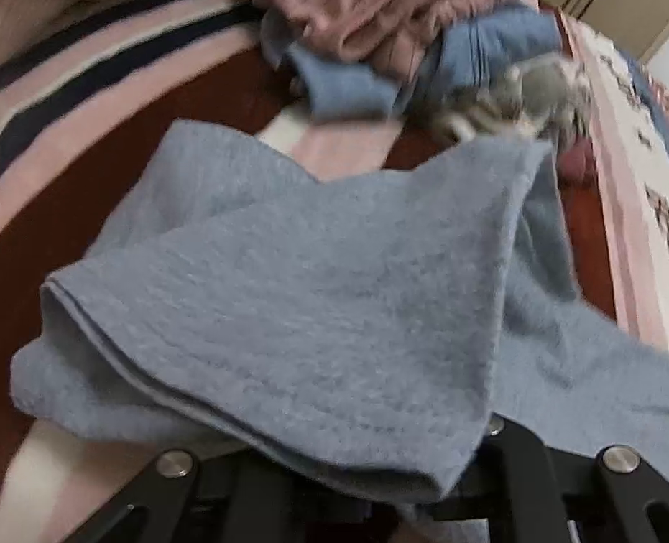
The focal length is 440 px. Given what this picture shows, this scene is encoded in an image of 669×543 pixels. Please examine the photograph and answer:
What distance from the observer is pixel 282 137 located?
0.909 feet

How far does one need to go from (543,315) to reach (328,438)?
16.7 centimetres

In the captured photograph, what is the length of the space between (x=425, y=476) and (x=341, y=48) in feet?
0.896

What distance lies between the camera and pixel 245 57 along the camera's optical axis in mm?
324

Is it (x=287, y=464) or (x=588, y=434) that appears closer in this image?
(x=287, y=464)

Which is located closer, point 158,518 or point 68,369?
point 158,518

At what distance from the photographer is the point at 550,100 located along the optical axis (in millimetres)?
334

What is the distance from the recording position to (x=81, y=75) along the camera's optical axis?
0.248 m

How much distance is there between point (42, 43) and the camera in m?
0.257

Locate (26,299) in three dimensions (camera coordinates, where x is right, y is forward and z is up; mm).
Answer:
(-141, 165, -17)

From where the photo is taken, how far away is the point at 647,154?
53.6 cm

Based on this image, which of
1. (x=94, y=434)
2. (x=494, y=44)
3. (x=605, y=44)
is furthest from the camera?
(x=605, y=44)

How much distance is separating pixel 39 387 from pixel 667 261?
0.516 m

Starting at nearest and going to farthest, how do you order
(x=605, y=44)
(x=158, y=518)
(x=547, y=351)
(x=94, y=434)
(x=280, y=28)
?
(x=158, y=518) → (x=94, y=434) → (x=547, y=351) → (x=280, y=28) → (x=605, y=44)

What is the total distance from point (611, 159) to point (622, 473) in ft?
1.747

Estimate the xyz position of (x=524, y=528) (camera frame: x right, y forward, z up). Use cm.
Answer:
(2.6, 5.2, -3.8)

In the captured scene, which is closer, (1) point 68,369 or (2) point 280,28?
(1) point 68,369

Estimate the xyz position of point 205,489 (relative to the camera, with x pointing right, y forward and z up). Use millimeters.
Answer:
(-24, 69, -39)

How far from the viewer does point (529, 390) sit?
0.184m

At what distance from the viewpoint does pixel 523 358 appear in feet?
0.631

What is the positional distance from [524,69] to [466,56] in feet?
0.324

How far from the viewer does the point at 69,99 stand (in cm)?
23.3

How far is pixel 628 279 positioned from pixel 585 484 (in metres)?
0.334
